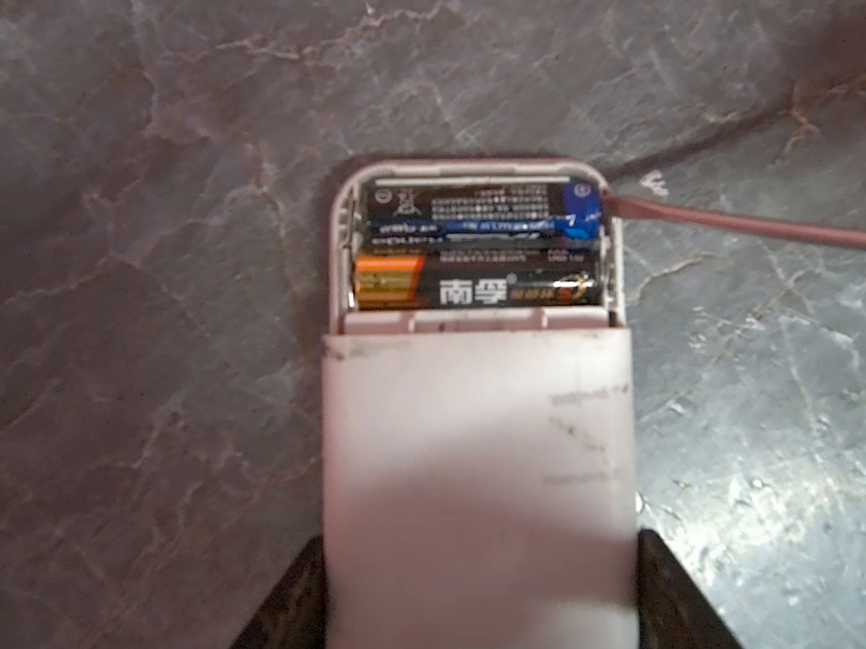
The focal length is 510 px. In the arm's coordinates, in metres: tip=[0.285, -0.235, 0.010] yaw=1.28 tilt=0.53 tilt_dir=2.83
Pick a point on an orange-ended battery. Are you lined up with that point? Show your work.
Orange-ended battery: pixel (468, 288)
Where the gripper would land: (475, 567)
Error right in the image ≈ -0.001 m
Error up in the image ≈ 0.048 m
Image right, in the arm's axes = (cos(yaw), sin(yaw)) = (cos(1.28), sin(1.28)) = (0.287, 0.958)
Image up, in the arm's axes = (-sin(yaw), cos(yaw)) = (-0.958, 0.287)
Move = error right × image right + error up × image up = -0.001 × (0.287, 0.958) + 0.048 × (-0.958, 0.287) = (-0.046, 0.013) m
New position = tip + move = (0.285, -0.235) + (-0.046, 0.013) = (0.239, -0.222) m
Distance to move = √((-0.046)² + 0.013²) = 0.048 m
Lined up (within 0.02 m)? 0.048 ≥ 0.02, so no
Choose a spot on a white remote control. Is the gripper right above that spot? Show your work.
White remote control: pixel (478, 452)
Where the gripper would land: (475, 567)
Error right in the image ≈ 0.000 m
Error up in the image ≈ 0.023 m
Image right, in the arm's axes = (cos(yaw), sin(yaw)) = (cos(1.28), sin(1.28)) = (0.287, 0.958)
Image up, in the arm's axes = (-sin(yaw), cos(yaw)) = (-0.958, 0.287)
Move = error right × image right + error up × image up = 0.000 × (0.287, 0.958) + 0.023 × (-0.958, 0.287) = (-0.022, 0.007) m
New position = tip + move = (0.285, -0.235) + (-0.022, 0.007) = (0.263, -0.228) m
Distance to move = √((-0.022)² + 0.007²) = 0.023 m
Lined up (within 0.02 m)? 0.023 ≥ 0.02, so no
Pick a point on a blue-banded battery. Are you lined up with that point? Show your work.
Blue-banded battery: pixel (490, 217)
Where the gripper would land: (475, 567)
Error right in the image ≈ 0.003 m
Error up in the image ≈ 0.060 m
Image right, in the arm's axes = (cos(yaw), sin(yaw)) = (cos(1.28), sin(1.28)) = (0.287, 0.958)
Image up, in the arm's axes = (-sin(yaw), cos(yaw)) = (-0.958, 0.287)
Move = error right × image right + error up × image up = 0.003 × (0.287, 0.958) + 0.060 × (-0.958, 0.287) = (-0.057, 0.020) m
New position = tip + move = (0.285, -0.235) + (-0.057, 0.020) = (0.228, -0.215) m
Distance to move = √((-0.057)² + 0.020²) = 0.060 m
Lined up (within 0.02 m)? 0.060 ≥ 0.02, so no
